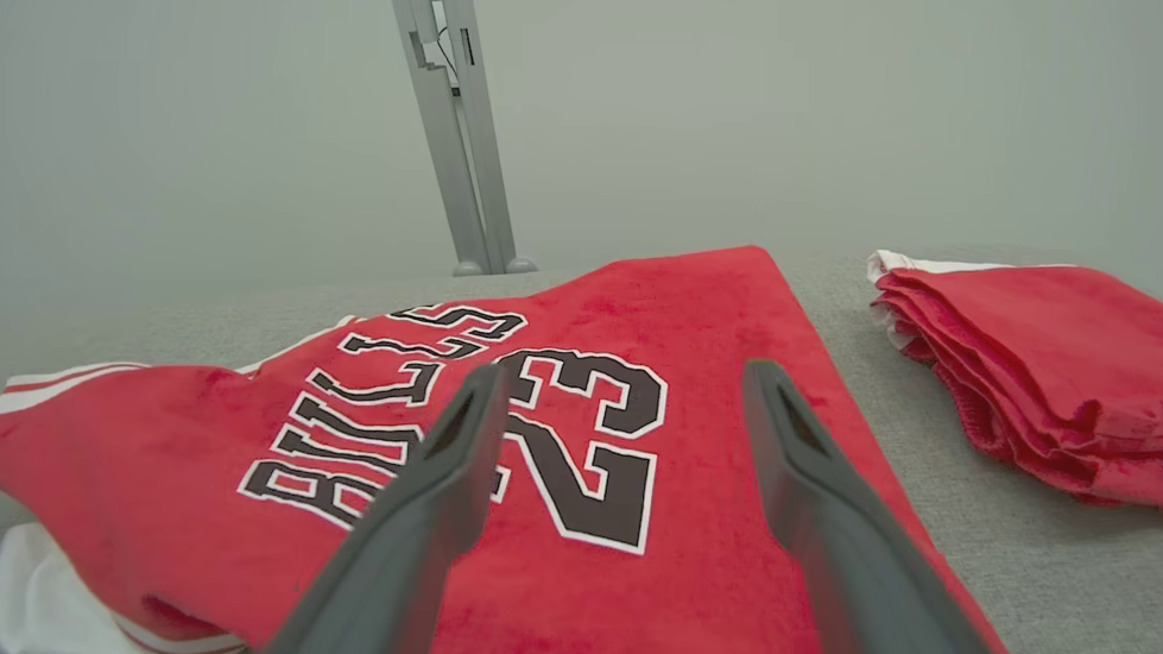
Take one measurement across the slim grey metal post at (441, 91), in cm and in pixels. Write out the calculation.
Physical span ≈ 7.9 cm
Endpoints: (416, 97), (486, 82)
Span in pixels = sqrt((486 - 416)^2 + (97 - 82)^2) = 72 px
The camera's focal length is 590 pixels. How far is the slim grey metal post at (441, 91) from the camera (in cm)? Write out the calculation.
Depth = focal length * physical span / span in pixels = 590 * 7.9 / 72 = 64.7 cm
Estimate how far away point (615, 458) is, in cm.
23.8
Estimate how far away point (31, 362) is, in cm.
36.9
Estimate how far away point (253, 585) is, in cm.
18.1
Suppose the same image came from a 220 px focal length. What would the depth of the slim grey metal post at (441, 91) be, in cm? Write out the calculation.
Depth = focal length * physical span / span in pixels = 220 * 7.9 / 72 = 24.1 cm
